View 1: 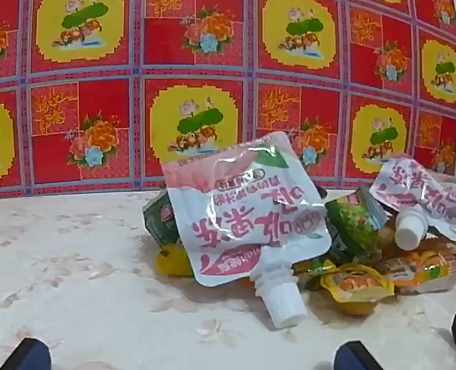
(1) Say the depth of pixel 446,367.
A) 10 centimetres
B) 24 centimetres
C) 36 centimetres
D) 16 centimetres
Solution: A)
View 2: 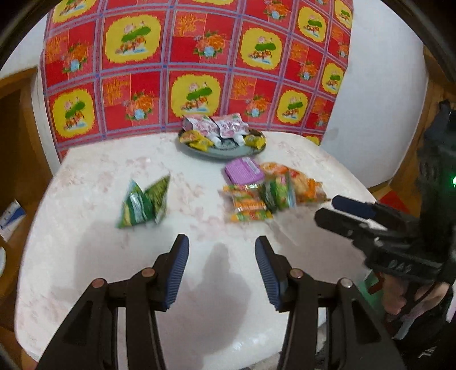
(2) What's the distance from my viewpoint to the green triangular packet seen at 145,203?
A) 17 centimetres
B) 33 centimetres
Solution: A)
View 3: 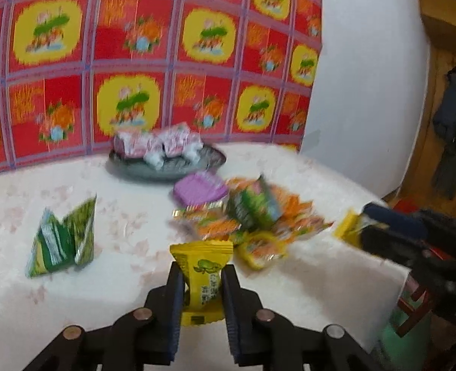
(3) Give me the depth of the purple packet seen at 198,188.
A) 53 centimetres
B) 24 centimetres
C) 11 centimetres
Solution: B)
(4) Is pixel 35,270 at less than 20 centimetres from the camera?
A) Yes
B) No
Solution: A)
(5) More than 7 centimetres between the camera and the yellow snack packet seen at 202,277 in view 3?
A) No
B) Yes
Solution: B)
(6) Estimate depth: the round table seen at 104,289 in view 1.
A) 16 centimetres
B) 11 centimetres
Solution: A)
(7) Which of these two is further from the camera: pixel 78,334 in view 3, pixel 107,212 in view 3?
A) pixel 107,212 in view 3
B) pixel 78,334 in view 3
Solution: A)
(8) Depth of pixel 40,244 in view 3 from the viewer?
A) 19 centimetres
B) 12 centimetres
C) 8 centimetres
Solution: B)
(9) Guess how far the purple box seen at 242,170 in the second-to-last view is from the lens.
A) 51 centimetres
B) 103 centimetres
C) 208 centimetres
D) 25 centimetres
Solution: D)
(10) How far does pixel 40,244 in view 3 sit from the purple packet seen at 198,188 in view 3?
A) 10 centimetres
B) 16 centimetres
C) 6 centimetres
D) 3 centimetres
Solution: B)
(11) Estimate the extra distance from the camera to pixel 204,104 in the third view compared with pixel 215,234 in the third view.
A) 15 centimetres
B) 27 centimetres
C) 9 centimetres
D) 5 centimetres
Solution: B)
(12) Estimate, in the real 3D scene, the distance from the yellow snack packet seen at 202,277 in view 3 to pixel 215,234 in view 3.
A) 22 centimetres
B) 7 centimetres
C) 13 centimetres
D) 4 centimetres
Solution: B)
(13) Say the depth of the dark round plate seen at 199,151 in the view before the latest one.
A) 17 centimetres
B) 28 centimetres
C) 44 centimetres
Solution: B)
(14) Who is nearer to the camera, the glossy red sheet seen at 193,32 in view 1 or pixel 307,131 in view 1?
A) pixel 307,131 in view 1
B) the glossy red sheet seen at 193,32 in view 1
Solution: B)
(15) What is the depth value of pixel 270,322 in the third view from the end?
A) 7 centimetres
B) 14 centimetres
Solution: B)
